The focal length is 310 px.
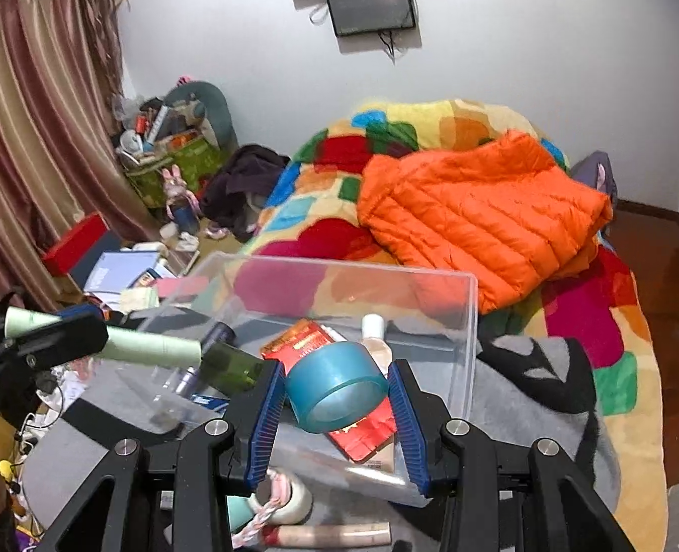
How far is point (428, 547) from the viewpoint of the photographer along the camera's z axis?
0.429 ft

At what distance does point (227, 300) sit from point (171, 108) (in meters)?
1.769

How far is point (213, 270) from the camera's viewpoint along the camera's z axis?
0.994 ft

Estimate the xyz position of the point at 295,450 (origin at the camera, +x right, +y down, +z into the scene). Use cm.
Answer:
(-2.1, 8.6, 13.6)

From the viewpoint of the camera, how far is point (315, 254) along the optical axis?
52.0 centimetres

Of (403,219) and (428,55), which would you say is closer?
(403,219)

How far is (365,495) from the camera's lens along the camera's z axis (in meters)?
0.167

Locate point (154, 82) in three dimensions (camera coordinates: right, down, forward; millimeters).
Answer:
(-1221, -1324, 1510)

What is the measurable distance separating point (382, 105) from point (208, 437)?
1.705 metres

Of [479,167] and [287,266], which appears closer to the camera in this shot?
[287,266]

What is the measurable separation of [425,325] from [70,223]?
6.143 feet

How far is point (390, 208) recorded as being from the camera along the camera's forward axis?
21.26 inches

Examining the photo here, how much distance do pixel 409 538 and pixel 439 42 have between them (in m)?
1.711

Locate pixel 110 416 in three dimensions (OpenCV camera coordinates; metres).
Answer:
(-0.235, 0.140, 0.229)

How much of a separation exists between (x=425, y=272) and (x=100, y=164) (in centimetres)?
193.6

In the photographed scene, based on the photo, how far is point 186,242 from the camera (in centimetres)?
101.2

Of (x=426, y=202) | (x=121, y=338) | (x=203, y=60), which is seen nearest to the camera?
(x=121, y=338)

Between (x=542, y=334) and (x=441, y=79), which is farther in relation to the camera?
(x=441, y=79)

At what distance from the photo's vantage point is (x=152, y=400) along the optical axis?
0.211 metres

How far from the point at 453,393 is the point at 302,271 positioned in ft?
0.537

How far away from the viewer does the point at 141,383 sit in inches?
7.12

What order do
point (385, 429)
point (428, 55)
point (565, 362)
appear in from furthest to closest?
point (428, 55) → point (565, 362) → point (385, 429)

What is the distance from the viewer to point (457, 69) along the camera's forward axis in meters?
1.218
